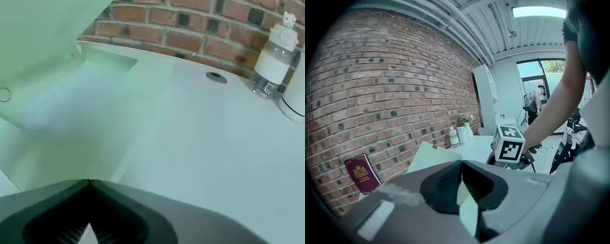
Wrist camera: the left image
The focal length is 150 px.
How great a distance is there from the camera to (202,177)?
0.657ft

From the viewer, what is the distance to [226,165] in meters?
0.22

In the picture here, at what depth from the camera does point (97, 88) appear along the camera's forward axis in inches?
10.87

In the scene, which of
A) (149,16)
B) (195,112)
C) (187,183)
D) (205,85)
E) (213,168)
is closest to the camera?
(187,183)

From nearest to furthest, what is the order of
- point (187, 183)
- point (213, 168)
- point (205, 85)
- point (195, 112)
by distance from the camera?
1. point (187, 183)
2. point (213, 168)
3. point (195, 112)
4. point (205, 85)

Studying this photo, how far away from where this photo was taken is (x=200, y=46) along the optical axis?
1.434 feet

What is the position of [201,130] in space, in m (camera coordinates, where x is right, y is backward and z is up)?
(0.079, -0.258, -0.014)

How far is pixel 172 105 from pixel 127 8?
0.34 metres

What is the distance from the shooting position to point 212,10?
36.3cm

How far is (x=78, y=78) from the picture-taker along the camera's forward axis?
0.29 m

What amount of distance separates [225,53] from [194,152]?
354mm

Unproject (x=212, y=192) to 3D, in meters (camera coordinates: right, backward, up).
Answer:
(0.077, -0.189, -0.085)

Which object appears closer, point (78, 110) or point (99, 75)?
point (78, 110)

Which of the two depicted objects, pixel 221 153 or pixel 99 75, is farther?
pixel 99 75

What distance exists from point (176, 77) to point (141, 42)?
19.8 centimetres

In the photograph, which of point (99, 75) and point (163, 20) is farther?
point (163, 20)

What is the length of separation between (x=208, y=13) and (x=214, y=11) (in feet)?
0.06

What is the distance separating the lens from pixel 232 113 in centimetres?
30.7

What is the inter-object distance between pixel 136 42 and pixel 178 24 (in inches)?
5.67

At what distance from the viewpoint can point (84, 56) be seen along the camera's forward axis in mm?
331

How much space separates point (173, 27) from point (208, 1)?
0.397ft

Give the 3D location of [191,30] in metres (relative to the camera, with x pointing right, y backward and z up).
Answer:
(0.127, -0.411, 0.254)

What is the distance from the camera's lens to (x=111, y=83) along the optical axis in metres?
0.29
